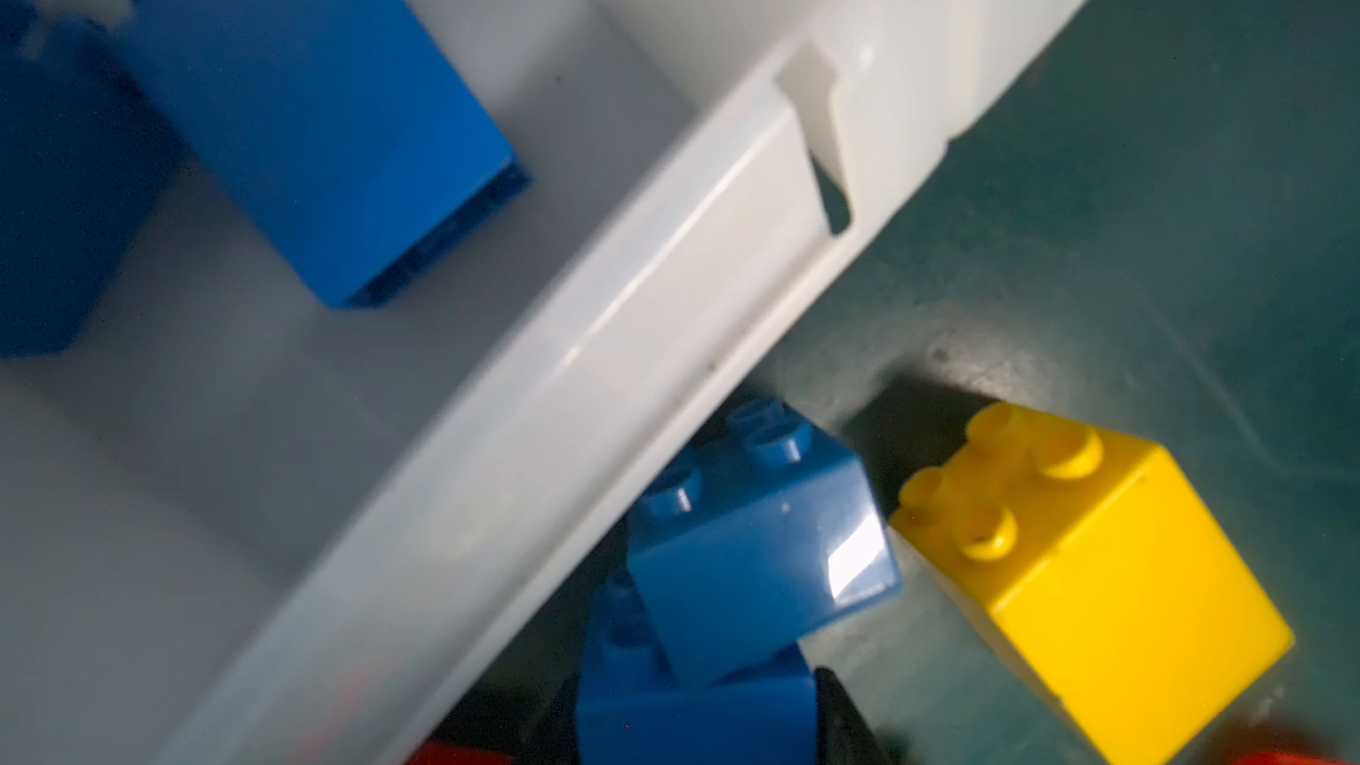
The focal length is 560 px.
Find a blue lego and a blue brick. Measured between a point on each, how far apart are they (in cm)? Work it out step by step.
Blue lego: at (275, 45), depth ≈ 6.9 cm
Blue brick: at (711, 754), depth ≈ 7.4 cm
Offset in the image plane ≈ 10.1 cm
Depth offset = 7.4 - 6.9 = 0.5 cm
Total distance = √(offset in the image plane² + depth offset²) = √(10.1² + 0.5²) = 10.1 cm
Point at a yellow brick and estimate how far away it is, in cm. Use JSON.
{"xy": [1075, 544], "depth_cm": 7.7}
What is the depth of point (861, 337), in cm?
10.2
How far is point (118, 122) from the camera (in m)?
0.075
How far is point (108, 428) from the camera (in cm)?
8.8
